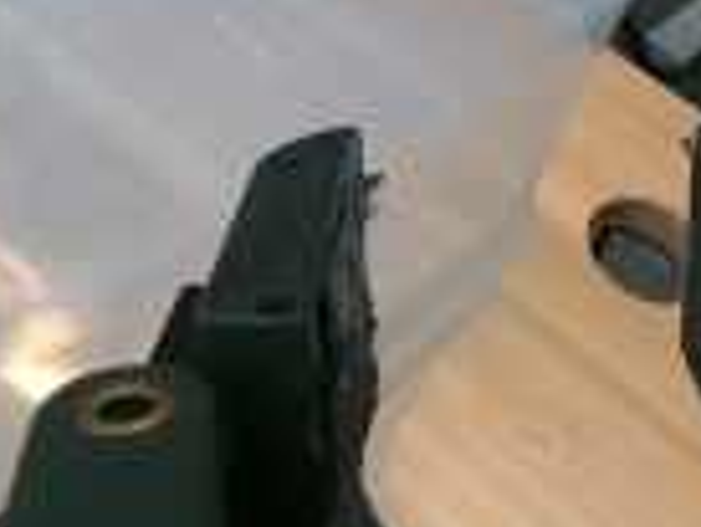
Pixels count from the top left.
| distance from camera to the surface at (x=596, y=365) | 38 cm |
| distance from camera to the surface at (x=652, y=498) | 35 cm |
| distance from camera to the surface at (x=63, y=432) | 7 cm |
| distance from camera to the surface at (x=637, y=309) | 39 cm |
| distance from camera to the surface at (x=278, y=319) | 7 cm |
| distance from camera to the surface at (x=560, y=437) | 36 cm |
